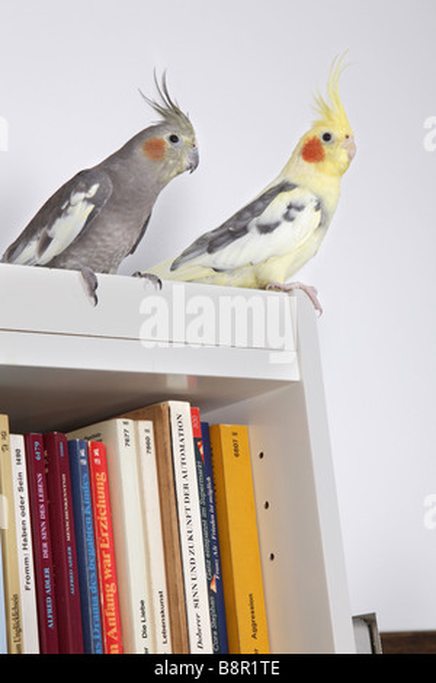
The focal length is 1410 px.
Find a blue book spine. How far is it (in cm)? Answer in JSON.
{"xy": [214, 538], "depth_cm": 98.5}
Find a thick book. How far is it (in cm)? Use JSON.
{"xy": [167, 522], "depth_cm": 95.4}
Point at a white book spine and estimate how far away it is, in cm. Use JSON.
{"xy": [189, 529], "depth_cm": 95.8}
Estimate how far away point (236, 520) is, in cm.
99.7
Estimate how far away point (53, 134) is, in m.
1.211
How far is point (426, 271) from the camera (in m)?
1.414
